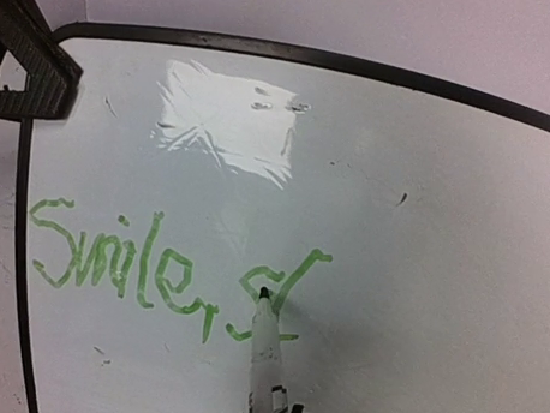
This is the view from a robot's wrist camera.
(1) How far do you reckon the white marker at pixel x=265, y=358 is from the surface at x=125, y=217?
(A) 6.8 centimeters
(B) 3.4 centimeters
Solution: A
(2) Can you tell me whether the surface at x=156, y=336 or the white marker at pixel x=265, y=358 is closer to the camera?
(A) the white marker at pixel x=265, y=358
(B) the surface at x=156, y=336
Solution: A
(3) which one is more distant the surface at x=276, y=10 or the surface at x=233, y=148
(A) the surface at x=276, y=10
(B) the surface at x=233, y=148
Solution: A
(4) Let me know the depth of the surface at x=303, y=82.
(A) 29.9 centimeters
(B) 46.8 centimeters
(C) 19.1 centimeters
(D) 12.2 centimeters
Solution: D
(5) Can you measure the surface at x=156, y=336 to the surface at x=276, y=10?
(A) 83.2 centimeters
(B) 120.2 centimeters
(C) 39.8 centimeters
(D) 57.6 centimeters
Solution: D
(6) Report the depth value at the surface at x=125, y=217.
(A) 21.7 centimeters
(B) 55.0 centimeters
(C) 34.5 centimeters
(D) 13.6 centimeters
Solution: D
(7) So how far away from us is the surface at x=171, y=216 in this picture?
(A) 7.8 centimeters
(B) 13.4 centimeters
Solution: B
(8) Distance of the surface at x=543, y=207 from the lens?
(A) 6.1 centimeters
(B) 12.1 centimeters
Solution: B
